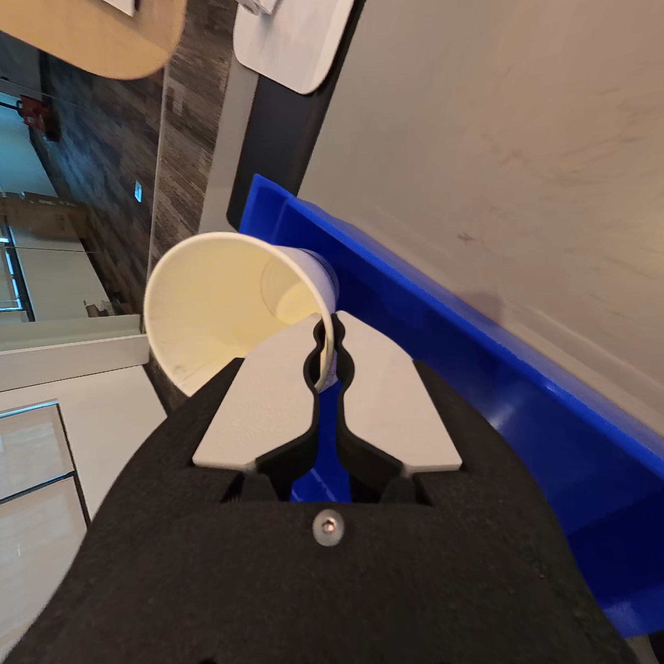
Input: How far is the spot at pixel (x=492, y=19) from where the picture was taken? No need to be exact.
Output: 0.17 metres
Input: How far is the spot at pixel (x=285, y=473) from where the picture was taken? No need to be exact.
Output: 0.07 metres
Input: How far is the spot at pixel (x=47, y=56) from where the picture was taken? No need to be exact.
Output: 3.98 metres
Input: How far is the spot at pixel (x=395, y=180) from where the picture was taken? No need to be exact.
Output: 0.22 metres
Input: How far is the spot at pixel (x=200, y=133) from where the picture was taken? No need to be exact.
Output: 1.74 metres
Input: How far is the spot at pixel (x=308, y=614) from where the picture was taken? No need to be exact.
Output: 0.04 metres
